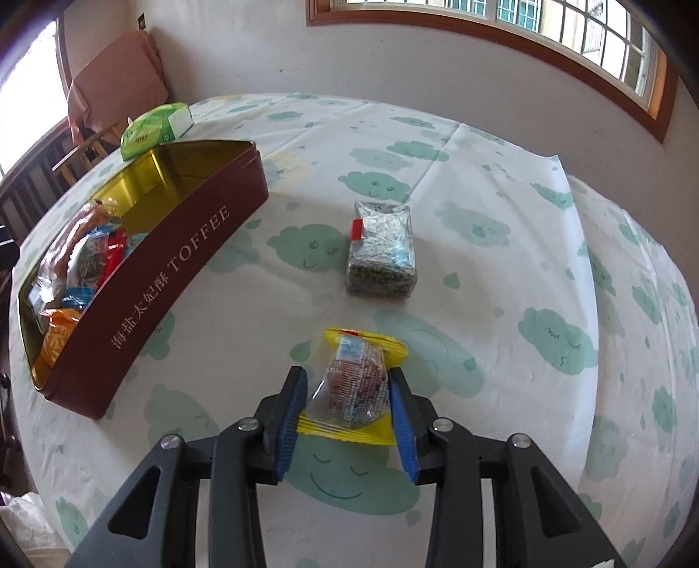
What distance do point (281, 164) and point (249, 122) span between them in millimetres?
196

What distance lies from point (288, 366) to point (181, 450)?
76mm

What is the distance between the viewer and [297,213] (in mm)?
201

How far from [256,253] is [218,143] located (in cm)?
12.0

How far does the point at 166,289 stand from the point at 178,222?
0.142 feet

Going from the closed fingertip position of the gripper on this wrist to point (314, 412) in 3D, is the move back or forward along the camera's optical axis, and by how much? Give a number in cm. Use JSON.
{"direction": "back", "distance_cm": 2.6}

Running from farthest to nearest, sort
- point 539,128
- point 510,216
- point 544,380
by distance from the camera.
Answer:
point 539,128 → point 510,216 → point 544,380

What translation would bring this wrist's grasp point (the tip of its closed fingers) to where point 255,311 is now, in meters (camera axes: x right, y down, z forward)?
(-0.053, -0.031, 0.023)

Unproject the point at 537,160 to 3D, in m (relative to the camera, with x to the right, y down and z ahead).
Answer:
(0.298, -0.219, 0.292)

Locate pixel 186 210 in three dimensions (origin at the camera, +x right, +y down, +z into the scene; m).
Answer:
(-0.097, -0.056, 0.138)

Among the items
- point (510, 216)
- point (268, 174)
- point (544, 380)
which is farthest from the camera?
point (268, 174)

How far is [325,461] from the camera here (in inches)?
4.24

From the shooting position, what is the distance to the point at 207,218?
158 mm

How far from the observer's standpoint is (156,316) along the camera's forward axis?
14.4 cm

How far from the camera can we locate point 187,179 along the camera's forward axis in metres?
0.238

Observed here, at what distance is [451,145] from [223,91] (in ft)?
5.687

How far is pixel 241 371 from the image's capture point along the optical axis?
0.433 ft

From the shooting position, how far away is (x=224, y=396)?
12.4cm

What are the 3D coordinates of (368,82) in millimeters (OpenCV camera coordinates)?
(103, -927, 854)

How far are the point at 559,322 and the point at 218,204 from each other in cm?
25.2

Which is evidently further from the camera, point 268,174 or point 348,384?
point 268,174

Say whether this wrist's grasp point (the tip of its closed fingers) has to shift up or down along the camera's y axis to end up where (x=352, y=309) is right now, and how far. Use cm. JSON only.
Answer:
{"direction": "up", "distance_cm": 3.2}

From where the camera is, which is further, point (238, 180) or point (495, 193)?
point (495, 193)

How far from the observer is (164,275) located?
0.140 meters

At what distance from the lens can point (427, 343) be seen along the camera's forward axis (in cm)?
14.0

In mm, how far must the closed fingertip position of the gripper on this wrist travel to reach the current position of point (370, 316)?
38

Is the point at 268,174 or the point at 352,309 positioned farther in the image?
the point at 268,174
